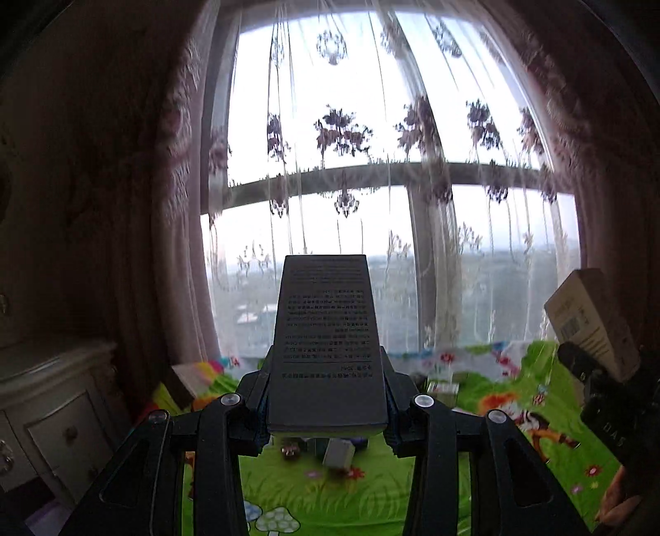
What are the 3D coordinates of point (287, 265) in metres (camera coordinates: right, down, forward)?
(-0.018, -0.009, 0.123)

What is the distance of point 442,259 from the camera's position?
65.0 centimetres

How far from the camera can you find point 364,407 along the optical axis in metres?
0.077

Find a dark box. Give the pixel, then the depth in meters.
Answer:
(327, 342), 0.095 meters

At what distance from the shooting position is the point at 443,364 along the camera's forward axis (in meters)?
0.607

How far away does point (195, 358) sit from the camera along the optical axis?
0.528m

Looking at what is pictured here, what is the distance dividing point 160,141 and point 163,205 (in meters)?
0.175

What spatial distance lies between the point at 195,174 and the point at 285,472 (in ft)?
2.354

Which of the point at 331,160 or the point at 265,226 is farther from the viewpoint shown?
the point at 265,226

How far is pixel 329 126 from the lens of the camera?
2.029 feet

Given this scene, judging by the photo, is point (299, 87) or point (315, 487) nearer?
point (315, 487)

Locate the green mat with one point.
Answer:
(377, 489)

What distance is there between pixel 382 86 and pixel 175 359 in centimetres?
95.0

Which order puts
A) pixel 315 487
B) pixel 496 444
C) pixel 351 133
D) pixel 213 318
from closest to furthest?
1. pixel 496 444
2. pixel 315 487
3. pixel 351 133
4. pixel 213 318

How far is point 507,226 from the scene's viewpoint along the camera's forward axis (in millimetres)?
601

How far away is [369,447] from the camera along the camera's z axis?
0.371 metres

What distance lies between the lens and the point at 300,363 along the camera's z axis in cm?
8.9

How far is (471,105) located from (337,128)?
0.451 meters

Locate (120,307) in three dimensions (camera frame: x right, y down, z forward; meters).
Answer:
(-0.481, 0.058, 0.449)
